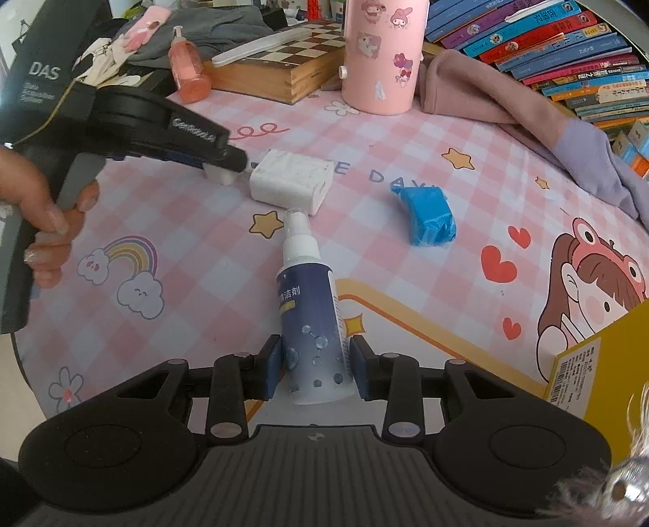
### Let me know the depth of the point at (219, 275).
19.2 centimetres

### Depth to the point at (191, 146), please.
14.0 centimetres

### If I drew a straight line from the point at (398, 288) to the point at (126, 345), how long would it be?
18.0 centimetres

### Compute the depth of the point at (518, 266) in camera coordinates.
19.7 centimetres

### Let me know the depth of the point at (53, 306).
17.7 centimetres

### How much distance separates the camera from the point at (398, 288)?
18.8 centimetres

